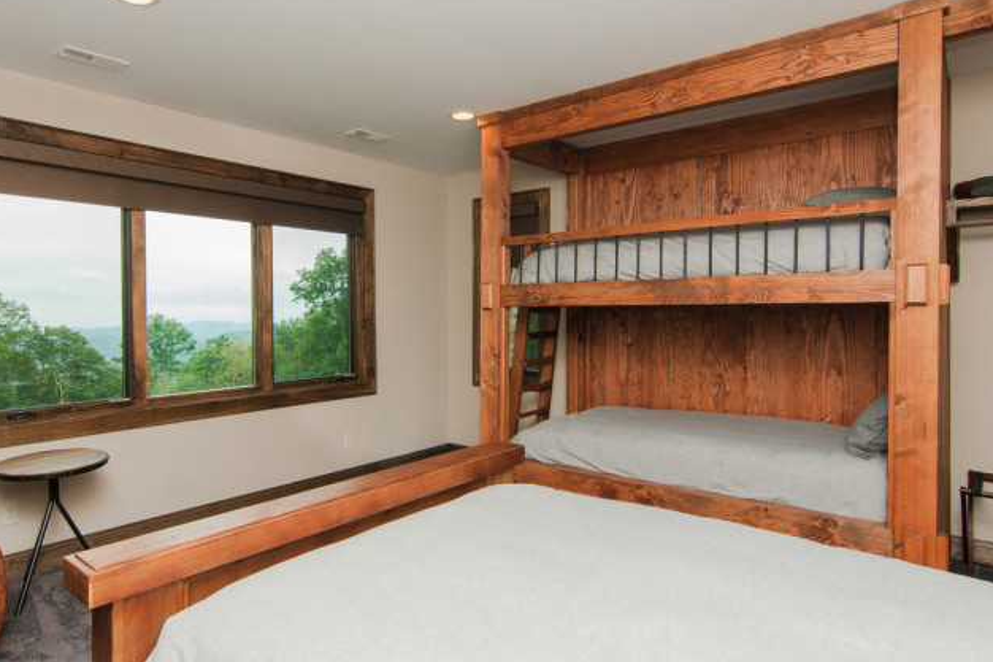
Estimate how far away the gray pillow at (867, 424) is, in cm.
256.1
